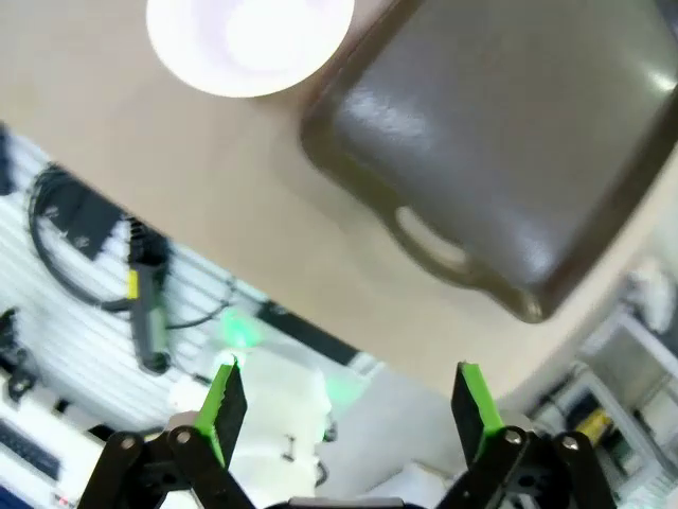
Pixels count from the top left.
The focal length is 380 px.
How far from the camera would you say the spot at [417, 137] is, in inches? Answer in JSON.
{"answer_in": 11}

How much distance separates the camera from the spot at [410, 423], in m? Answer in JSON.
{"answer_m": 1.70}

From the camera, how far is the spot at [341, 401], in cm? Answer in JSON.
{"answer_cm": 57}

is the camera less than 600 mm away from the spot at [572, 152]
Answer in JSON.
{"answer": true}

